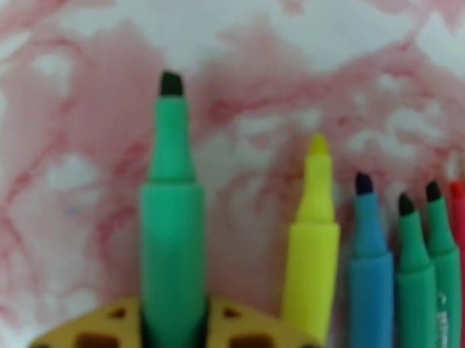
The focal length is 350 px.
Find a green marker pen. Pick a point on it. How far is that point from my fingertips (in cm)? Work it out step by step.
Where the fingertips would meet: pixel (189, 315), depth ≈ 9.0 cm
Green marker pen: pixel (173, 236), depth ≈ 7.2 cm
Ahead = object depth - fingertip depth = 7.2 - 9.0 = -1.8 cm
Right of the fingertips ≈ -0.4 cm
Down from the fingertips ≈ -2.9 cm
Total distance = √(ahead² + right² + down²) = √((-1.8)² + (-0.4)² + (-2.9)²) = 3.4 cm
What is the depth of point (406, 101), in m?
0.108
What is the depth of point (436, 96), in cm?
10.8
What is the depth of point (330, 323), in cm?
9.4
